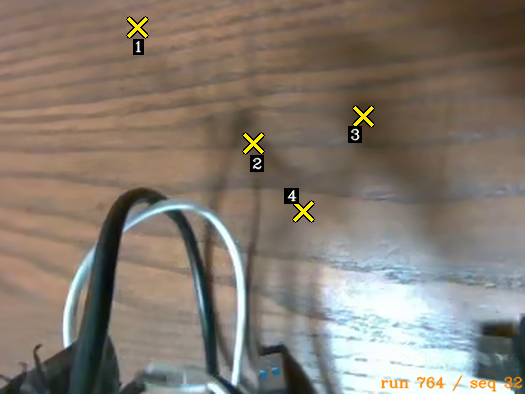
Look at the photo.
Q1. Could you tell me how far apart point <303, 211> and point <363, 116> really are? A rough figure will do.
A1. 0.04 meters

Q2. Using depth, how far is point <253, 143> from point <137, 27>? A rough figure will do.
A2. 0.07 meters

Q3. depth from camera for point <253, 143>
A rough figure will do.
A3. 0.17 meters

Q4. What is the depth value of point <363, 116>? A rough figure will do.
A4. 0.15 meters

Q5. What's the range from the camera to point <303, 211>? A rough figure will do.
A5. 0.16 meters

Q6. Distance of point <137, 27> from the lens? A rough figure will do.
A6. 0.19 meters

